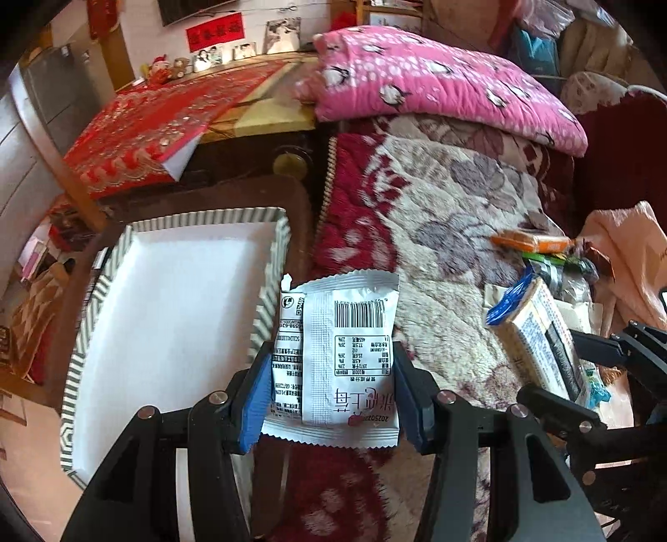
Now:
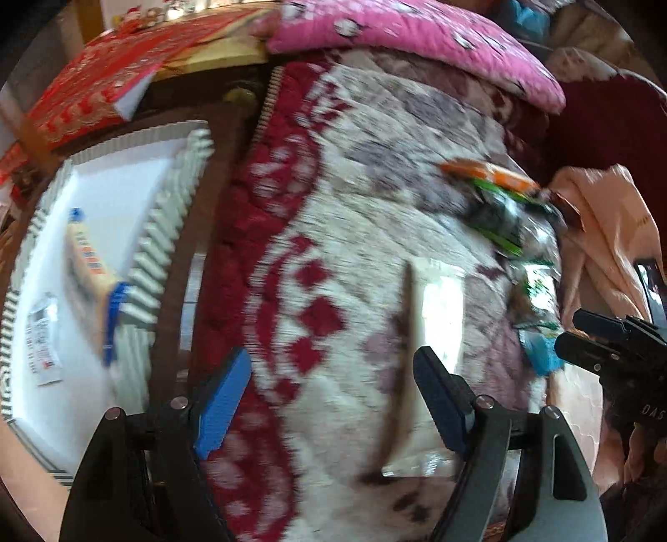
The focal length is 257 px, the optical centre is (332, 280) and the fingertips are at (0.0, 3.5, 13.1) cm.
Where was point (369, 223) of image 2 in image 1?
[441, 306]
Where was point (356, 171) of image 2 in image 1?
[426, 257]
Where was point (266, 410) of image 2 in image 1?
[364, 469]
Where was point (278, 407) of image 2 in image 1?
[374, 466]
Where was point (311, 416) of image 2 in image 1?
[401, 471]
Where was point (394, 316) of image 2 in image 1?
[465, 385]
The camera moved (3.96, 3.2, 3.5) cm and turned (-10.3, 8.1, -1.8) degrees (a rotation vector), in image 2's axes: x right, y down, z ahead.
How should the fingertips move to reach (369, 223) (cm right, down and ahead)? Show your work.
Same point in image 1: (441, 306)
Lens distortion: too large to triangulate
Depth by eye ≈ 20.7 cm
Right of the camera = (x - centre x) × depth / focal length = (369 - 332) × 20.7 / 257 = 3.0 cm
Down from the camera = (y - centre y) × depth / focal length = (223 - 280) × 20.7 / 257 = -4.6 cm
From the fingertips = (right, down, depth) - fingertips = (3.0, -4.6, 20.7) - (0.0, 3.5, 13.1) = (3.0, -8.1, 7.6) cm
Would closing now pinch that exact spot? no
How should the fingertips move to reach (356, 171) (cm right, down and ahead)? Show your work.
Same point in image 1: (426, 257)
Lens distortion: too large to triangulate
Depth by eye ≈ 20.9 cm
Right of the camera ≈ 2.1 cm
Down from the camera ≈ -9.6 cm
From the fingertips = (right, down, depth) - fingertips = (2.1, -9.6, 20.9) - (0.0, 3.5, 13.1) = (2.1, -13.1, 7.8) cm
Would closing now pinch that exact spot? no
